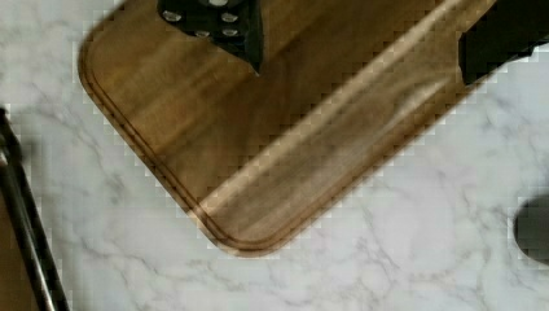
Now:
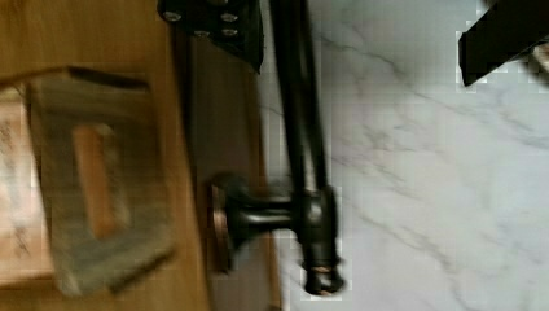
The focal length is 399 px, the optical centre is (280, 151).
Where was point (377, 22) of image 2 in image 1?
[126, 237]
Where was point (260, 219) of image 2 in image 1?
out of view
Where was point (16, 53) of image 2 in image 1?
out of view
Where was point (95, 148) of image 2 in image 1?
out of view
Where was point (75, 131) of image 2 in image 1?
out of view
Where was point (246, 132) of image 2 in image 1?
out of view
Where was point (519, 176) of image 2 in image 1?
out of view
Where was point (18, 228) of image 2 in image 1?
out of view
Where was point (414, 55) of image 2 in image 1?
[154, 252]
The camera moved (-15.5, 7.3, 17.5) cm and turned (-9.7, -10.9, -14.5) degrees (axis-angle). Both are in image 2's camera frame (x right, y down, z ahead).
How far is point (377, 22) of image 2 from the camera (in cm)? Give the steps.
Match in image 1: (126, 237)
Lens distortion: small
Without the rotation = (126, 237) rotated by (9.7, 10.9, 14.5) degrees = (202, 137)
Disparity in x = 202 - 377 = -175 px
Pixels from centre = 202 - 280 = -78 px
Depth = (focal length · move right - pixels from centre · move ahead) / disparity = (399 · (-15.5) - (-78) · 17.5) / (-175) = (-6184.5 - (-1365)) / (-175) = -4819.5 / (-175) = 27.5 cm
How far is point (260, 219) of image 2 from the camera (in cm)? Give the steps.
Match in image 1: out of view, so can't triangulate
Depth ≈ 21.2 cm
